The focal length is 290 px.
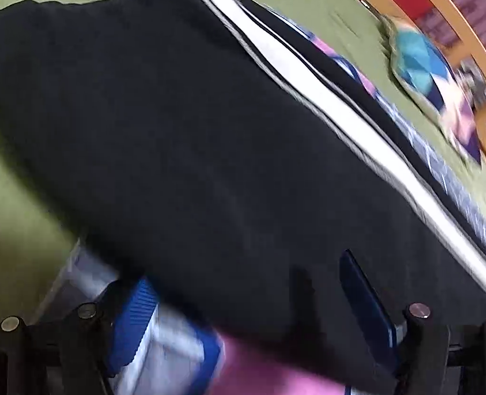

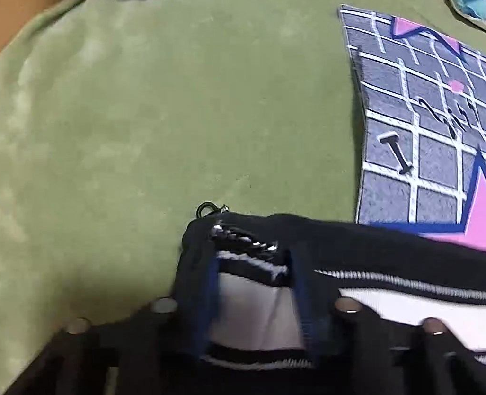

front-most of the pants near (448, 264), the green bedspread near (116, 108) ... pants
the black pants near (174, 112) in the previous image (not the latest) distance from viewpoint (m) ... 0.135
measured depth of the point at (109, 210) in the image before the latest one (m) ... 0.101
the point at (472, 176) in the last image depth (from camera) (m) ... 0.171
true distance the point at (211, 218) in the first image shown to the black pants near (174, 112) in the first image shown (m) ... 0.056
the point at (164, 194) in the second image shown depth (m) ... 0.161
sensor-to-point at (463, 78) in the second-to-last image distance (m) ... 1.318
